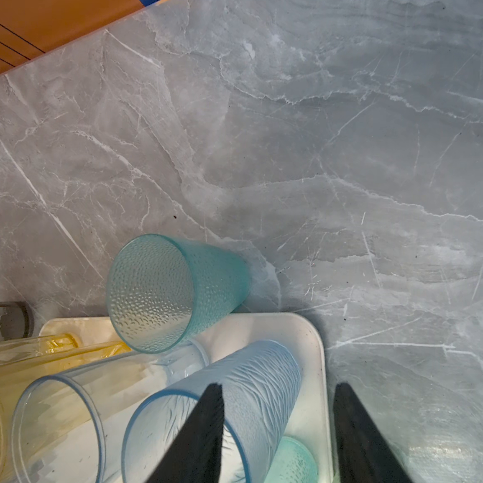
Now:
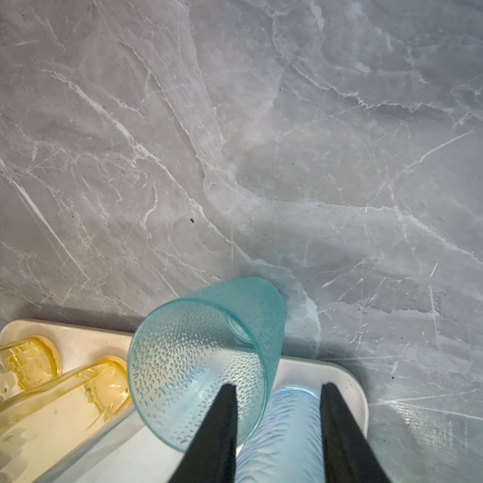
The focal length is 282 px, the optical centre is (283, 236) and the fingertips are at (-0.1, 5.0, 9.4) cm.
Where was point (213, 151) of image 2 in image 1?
[187, 161]
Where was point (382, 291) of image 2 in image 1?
[324, 244]
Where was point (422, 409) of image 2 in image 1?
[374, 345]
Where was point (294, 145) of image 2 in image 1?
[243, 144]
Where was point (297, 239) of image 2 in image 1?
[254, 215]
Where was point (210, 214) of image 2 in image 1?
[187, 209]
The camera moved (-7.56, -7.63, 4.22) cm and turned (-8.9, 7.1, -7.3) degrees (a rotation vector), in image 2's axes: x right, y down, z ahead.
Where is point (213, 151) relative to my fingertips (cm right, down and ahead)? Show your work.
Same point in image 1: (187, 161)
Lens distortion: small
With the camera's turn undone = (187, 161) rotated by (8.9, -7.1, 7.3) degrees = (153, 91)
Parallax in x = 153 − 213 = -60 px
Pixels from centre = 153 − 283 = -130 px
Depth = (focal length × move right − pixels from centre × move ahead) ÷ parallax = (282 × (-7.56) − (-130) × 4.22) ÷ (-60) = (-2131.92 − (-548.6)) ÷ (-60) = -1583.32 ÷ (-60) = 26.4 cm
Right of the camera ≈ -6.5 cm
Down from the camera ≈ -7.4 cm
From the fingertips = (right, down, depth) − fingertips = (-6.5, -7.4, 26.4) − (-0.1, 5.0, 9.4) = (-6.4, -12.4, 17.0) cm
If I closed now, would that point be between the fingertips? no
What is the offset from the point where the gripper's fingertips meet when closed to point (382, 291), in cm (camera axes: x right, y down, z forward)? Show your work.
Same point in image 1: (324, 244)
Lens distortion: small
With the camera's turn undone = (324, 244) rotated by (8.9, -7.1, 7.3) degrees = (290, 203)
Parallax in x = 290 − 382 = -92 px
Pixels from centre = 290 − 283 = 7 px
Depth = (focal length × move right − pixels from centre × move ahead) ÷ parallax = (282 × (-7.56) − 7 × 4.22) ÷ (-92) = (-2131.92 − 29.54) ÷ (-92) = -2161.46 ÷ (-92) = 23.5 cm
Right of the camera ≈ 8.2 cm
Down from the camera ≈ 4.2 cm
From the fingertips = (right, down, depth) − fingertips = (8.2, 4.2, 23.5) − (-0.1, 5.0, 9.4) = (8.3, -0.8, 14.1) cm
If I closed now, would that point be between the fingertips? no
